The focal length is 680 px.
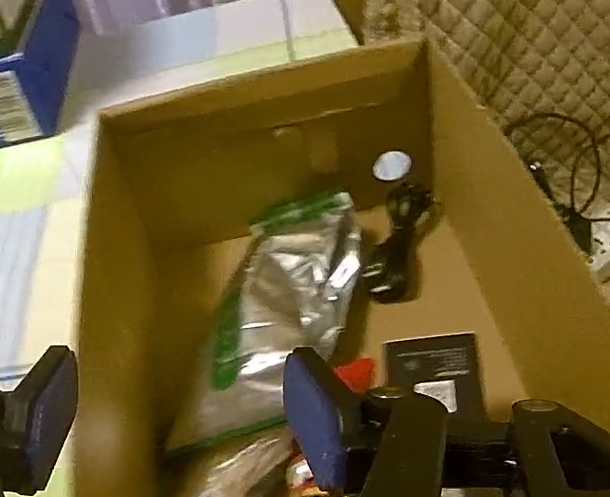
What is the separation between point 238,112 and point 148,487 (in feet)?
0.729

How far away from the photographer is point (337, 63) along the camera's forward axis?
1.320 ft

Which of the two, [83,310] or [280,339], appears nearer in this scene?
[83,310]

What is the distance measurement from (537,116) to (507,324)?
498 mm

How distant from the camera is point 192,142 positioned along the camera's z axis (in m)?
0.420

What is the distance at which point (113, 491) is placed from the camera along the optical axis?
26.8 centimetres

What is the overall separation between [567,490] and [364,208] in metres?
0.417

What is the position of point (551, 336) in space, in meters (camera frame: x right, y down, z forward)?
(0.121, 0.043, 0.317)

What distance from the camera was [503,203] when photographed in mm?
350

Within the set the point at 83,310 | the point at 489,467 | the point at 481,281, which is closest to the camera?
the point at 489,467

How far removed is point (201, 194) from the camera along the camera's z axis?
0.449 m

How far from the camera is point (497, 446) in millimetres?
92

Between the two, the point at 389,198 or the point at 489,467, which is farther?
the point at 389,198

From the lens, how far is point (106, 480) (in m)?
0.265

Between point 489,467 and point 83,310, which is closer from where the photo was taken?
point 489,467

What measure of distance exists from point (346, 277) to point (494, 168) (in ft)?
0.377

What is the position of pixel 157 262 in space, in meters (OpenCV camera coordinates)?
(-0.103, 0.010, 0.472)

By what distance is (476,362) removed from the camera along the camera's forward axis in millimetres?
300

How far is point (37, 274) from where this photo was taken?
0.487 meters

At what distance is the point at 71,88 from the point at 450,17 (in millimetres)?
413

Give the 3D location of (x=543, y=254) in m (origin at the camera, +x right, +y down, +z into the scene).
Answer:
(0.112, 0.004, 0.309)

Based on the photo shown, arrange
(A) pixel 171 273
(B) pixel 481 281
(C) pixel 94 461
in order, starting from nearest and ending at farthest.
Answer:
(C) pixel 94 461 → (B) pixel 481 281 → (A) pixel 171 273

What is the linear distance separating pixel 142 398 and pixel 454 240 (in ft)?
0.756
